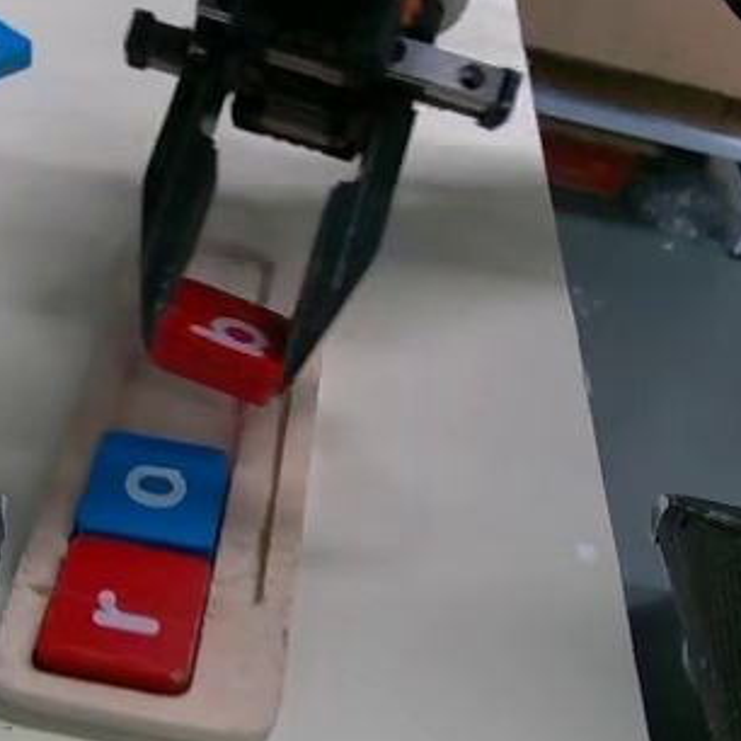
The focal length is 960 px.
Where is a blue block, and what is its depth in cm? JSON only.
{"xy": [156, 490], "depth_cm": 23.4}
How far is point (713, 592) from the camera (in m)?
0.094
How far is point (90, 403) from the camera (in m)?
0.258
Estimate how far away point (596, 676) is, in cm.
23.2
